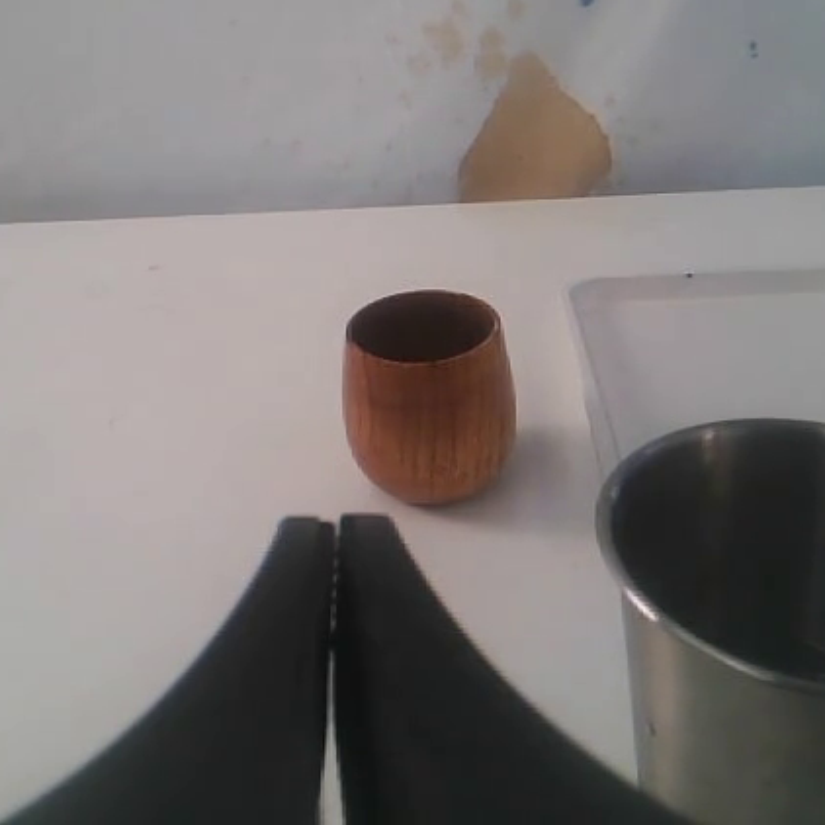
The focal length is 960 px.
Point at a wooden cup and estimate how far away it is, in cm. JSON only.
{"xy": [427, 393], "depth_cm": 38.2}
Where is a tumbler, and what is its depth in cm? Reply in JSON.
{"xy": [790, 610], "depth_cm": 28.1}
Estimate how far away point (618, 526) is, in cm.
24.2
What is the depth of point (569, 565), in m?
0.376
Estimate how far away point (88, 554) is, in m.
0.414
